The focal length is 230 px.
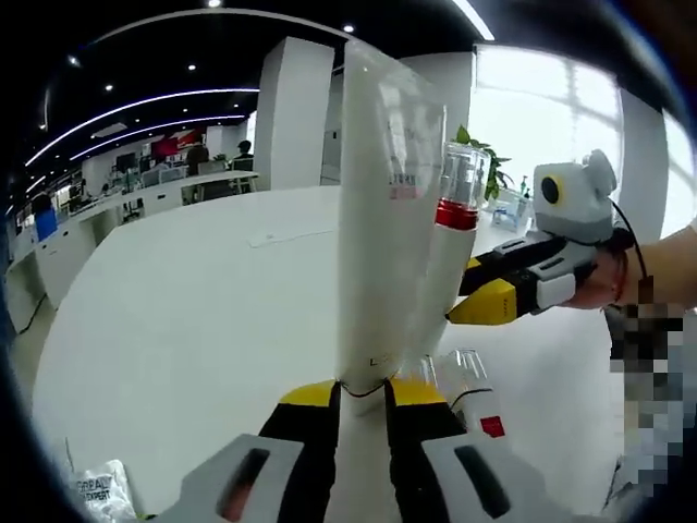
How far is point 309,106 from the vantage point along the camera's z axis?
2.015 metres

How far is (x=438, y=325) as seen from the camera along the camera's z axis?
0.504 ft

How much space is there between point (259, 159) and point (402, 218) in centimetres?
288.7

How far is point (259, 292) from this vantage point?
9.84 inches

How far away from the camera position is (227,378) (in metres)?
0.144

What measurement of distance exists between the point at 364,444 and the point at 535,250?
205 millimetres

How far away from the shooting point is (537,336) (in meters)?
0.213

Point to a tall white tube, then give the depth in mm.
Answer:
[387, 219], 78 mm

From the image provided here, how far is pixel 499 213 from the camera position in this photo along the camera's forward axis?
28.33 inches

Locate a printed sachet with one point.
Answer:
(105,489)

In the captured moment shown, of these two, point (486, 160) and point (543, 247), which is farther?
point (543, 247)

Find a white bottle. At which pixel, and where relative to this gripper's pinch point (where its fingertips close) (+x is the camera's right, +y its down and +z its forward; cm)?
[443,271], offset (5.5, -5.3, 1.0)

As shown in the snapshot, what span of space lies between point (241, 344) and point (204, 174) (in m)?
3.156

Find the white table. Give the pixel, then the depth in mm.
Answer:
(195, 305), 211 mm

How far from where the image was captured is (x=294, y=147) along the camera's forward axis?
219.1 centimetres

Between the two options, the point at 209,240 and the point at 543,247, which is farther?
the point at 209,240

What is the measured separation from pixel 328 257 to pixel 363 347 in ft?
0.828

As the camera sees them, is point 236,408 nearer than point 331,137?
Yes

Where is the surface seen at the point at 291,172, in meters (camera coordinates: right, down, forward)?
(-0.757, -1.150, 2.323)

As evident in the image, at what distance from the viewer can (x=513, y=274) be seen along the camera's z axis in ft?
0.449

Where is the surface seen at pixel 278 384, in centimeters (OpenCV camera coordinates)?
(-6.0, 8.1, 15.0)

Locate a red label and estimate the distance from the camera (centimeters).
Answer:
(493, 426), 9.9 centimeters
